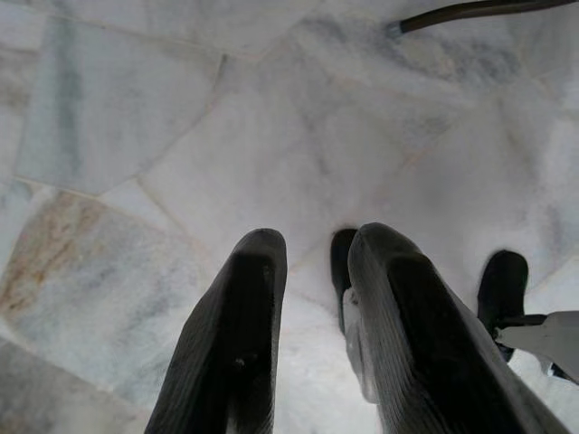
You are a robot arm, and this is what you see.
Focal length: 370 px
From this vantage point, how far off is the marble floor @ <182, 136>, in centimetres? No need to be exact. 68 centimetres.
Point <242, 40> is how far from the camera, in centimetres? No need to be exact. 67 centimetres.
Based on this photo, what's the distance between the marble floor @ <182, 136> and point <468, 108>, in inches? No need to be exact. 20 inches.
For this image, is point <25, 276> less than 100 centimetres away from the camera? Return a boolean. True
